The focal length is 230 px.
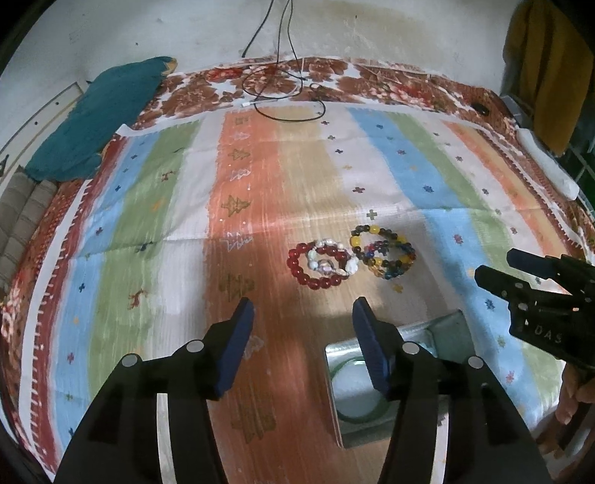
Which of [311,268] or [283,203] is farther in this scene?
[283,203]

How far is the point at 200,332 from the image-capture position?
0.721ft

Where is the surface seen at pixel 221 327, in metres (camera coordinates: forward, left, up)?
(0.089, 0.032, -0.036)

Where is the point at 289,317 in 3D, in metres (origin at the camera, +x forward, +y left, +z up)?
(0.239, 0.008, -0.080)

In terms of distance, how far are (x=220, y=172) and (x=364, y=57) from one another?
0.819 m

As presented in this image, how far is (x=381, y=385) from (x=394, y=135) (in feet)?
1.795

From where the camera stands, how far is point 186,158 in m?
0.402

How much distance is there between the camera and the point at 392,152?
0.428 metres

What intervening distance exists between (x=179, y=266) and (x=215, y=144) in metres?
0.280

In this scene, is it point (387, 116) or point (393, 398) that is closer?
point (393, 398)

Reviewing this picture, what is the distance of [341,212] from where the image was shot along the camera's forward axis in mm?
325

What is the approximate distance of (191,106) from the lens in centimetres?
55.5

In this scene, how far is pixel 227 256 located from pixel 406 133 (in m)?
0.506

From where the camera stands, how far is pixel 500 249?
0.295 metres

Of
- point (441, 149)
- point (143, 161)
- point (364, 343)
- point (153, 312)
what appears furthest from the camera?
point (441, 149)

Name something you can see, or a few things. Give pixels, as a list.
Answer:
- green bangle [346,369]
- red bracelet [321,264]
- multicolored bracelets [386,254]

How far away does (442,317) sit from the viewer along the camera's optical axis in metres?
0.179

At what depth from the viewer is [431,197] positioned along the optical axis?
0.353 m
